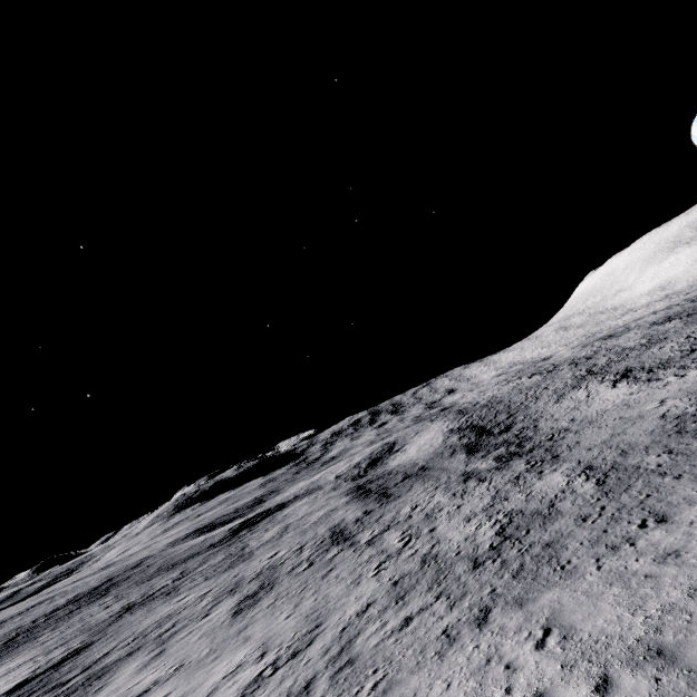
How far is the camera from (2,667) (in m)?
30.8

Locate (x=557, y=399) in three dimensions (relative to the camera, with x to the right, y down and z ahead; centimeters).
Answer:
(2738, 693, 4710)

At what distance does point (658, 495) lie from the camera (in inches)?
526

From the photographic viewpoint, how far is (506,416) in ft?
162

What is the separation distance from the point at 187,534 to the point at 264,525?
4351 cm

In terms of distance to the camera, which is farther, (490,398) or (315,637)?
(490,398)

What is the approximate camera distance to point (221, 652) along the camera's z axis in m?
16.1

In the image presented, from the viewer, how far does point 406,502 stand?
96.5 feet

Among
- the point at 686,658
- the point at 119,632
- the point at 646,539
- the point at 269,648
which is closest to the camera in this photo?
the point at 686,658

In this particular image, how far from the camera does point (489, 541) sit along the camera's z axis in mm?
15436

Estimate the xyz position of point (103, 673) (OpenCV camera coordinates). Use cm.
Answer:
(-1409, 1871, 2038)

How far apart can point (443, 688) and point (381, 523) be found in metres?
19.7

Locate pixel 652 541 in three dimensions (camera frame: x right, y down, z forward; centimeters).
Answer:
(863, 551, 1019)

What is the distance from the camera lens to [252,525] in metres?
51.0

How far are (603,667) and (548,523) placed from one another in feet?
31.8

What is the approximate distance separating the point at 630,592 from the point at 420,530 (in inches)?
567

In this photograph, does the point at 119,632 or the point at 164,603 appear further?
the point at 164,603

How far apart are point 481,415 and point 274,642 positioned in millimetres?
48809

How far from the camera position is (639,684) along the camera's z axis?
5535mm

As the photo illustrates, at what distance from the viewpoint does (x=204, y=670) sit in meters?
14.9

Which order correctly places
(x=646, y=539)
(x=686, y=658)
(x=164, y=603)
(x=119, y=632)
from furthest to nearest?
(x=164, y=603) → (x=119, y=632) → (x=646, y=539) → (x=686, y=658)

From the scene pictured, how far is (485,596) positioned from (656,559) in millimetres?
4613

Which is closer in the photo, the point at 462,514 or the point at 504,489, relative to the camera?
the point at 462,514
